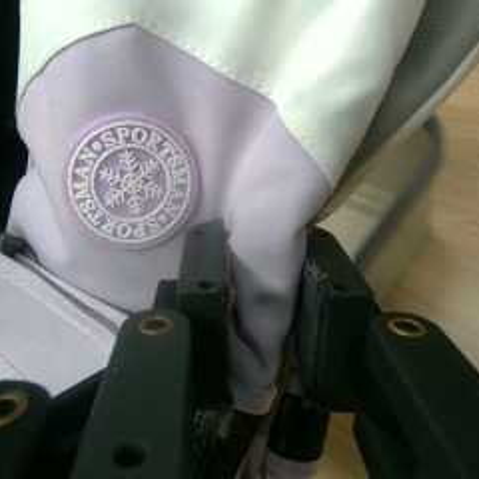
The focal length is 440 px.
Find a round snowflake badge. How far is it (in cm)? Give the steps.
Location: (132, 180)
Endpoints: (72, 155), (191, 206)
Span in pixels = √((191 - 72)² + (206 - 155)²) = 129 px
Physical span ≈ 2.7 cm
Distance = focal length × physical span / span in pixels = 440 × 2.7 / 129 = 9.2 cm
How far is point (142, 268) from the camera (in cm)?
9.3
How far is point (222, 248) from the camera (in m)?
0.079
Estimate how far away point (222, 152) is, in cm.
8.6
